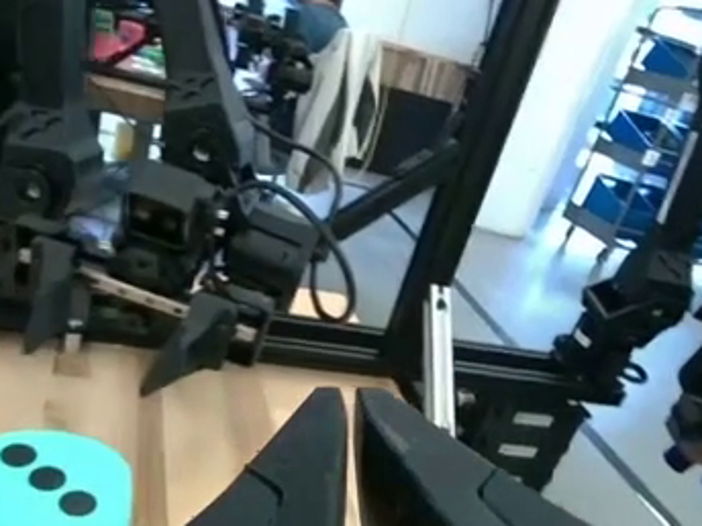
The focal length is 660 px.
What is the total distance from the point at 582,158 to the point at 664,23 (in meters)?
0.896

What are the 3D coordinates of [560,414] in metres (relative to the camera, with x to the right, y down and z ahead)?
(0.224, 0.165, 0.725)

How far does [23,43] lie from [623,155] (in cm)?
444.2

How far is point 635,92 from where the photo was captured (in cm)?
434.6

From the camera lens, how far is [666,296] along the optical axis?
26.79 inches

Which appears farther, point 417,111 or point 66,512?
point 417,111

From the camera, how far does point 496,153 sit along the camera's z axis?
0.587m

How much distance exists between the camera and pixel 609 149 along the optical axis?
4480mm

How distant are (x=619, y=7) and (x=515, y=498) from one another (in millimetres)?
4482

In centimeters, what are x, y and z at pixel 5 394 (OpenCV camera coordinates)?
(-25.4, 9.6, 45.9)

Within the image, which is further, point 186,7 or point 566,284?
point 566,284

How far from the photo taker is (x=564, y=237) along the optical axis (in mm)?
4780

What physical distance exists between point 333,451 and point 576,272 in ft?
14.412

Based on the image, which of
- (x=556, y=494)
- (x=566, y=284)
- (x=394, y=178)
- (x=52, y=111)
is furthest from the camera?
(x=566, y=284)

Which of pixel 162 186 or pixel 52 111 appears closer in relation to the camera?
pixel 162 186

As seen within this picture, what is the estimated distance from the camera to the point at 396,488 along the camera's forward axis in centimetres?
7.7

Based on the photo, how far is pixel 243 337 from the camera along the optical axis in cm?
45.2

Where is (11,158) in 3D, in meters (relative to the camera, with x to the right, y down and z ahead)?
(-0.253, -0.078, 0.476)

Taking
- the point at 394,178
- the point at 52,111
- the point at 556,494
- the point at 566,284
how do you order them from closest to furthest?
the point at 52,111 < the point at 394,178 < the point at 556,494 < the point at 566,284

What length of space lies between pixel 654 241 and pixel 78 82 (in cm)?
55.8

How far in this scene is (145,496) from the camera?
0.411m

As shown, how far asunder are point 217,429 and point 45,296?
0.173 m

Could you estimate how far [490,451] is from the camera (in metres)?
0.716
